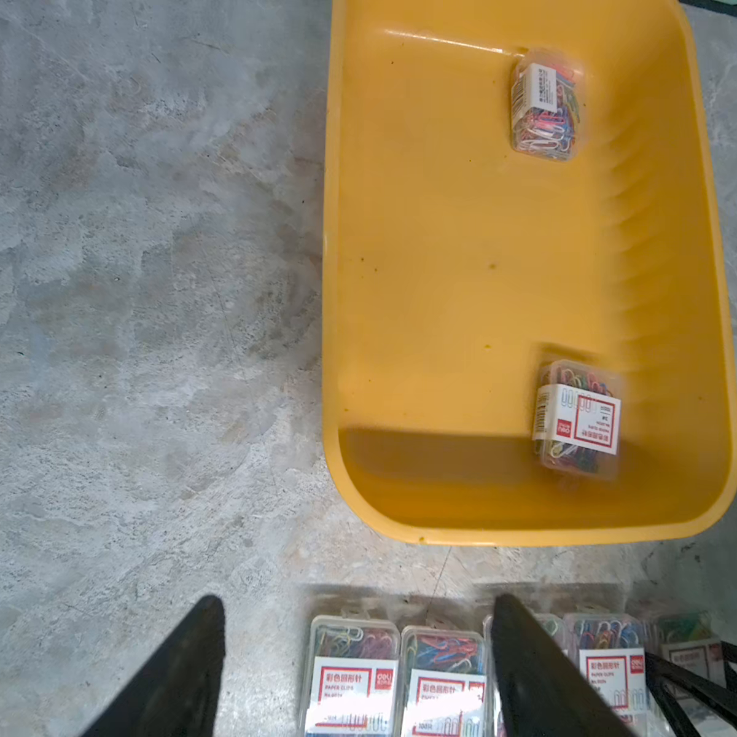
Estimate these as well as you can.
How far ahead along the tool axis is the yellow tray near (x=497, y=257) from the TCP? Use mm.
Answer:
Roughly 251mm.
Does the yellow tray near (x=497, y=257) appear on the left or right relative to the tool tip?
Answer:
Should be right.
